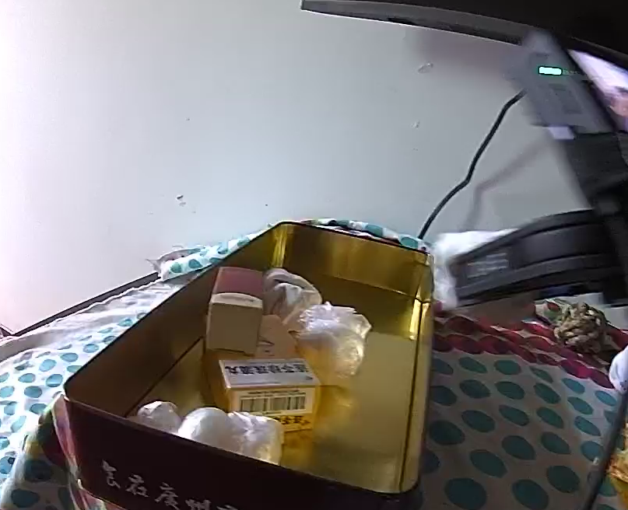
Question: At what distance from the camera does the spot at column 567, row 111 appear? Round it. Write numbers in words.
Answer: six inches

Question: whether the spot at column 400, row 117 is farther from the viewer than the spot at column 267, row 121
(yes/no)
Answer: no

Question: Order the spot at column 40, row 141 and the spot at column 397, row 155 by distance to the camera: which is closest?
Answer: the spot at column 397, row 155

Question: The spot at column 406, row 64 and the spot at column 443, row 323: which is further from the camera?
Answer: the spot at column 406, row 64

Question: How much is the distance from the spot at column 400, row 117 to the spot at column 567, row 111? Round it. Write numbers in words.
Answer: nineteen inches

